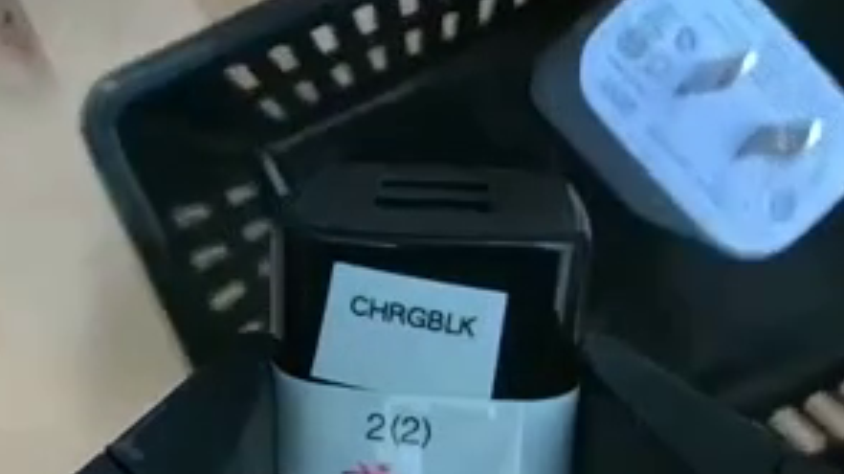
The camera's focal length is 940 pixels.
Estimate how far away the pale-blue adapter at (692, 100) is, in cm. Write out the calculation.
True size ≈ 4.4 cm
Endpoints: (609, 10), (809, 228)
Size in pixels = √((809 − 609)² + (228 − 10)²) = 296 px
Depth = focal length × true size / size in pixels = 940 × 4.4 / 296 = 14.0 cm
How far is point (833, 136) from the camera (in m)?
0.137
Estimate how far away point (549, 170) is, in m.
0.181
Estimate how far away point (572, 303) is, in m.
0.088
